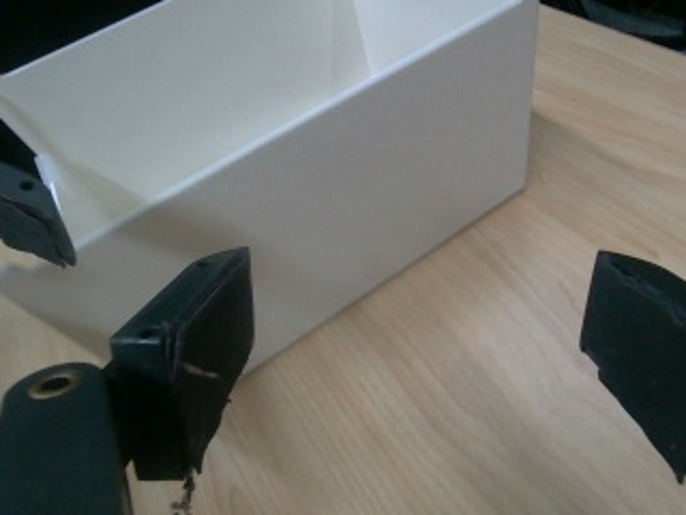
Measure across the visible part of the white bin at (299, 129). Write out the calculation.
Physical size ≈ 33.8 cm
Edge pixels: (54, 183), (524, 183)
Size in the image = 524 - 54 = 470 px
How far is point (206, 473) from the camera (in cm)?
26.2
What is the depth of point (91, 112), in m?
0.34
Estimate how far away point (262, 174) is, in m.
0.21
